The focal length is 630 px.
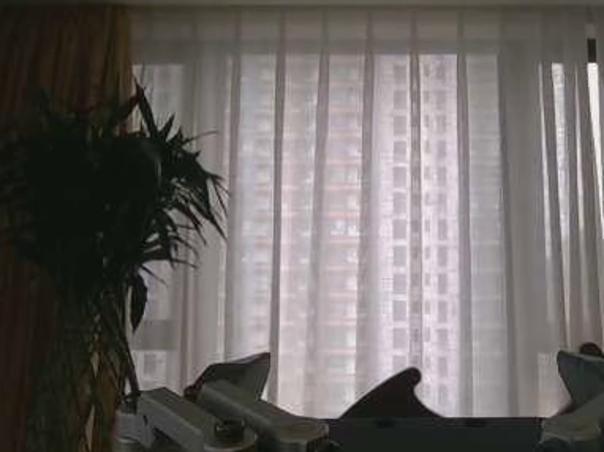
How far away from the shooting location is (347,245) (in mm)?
2538

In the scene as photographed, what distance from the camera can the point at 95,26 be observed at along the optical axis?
2.646 meters

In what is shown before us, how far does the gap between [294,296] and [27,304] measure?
1.002m

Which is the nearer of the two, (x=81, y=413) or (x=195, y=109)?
(x=81, y=413)

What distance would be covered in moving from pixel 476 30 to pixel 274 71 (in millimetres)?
881

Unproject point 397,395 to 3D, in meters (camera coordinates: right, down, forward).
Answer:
(0.293, 0.518, 1.884)

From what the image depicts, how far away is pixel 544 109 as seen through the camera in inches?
98.75

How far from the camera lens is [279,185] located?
2.609 metres

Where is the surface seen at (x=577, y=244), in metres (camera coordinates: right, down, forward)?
(1.122, 0.074, 2.423)

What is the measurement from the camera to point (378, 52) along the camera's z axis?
2.628 metres

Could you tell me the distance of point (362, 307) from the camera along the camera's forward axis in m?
2.497

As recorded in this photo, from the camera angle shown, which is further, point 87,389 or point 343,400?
point 343,400

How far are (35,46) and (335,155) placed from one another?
1282mm

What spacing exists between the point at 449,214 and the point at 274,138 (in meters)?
0.794

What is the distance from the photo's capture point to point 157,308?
261.5 cm

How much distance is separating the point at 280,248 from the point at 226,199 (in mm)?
304

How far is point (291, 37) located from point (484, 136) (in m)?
0.924

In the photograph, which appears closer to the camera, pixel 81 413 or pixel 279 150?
pixel 81 413

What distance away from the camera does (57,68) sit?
2.627 meters

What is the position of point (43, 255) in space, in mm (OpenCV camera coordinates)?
(-715, 81, 1848)

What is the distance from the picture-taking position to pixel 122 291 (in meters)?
1.925
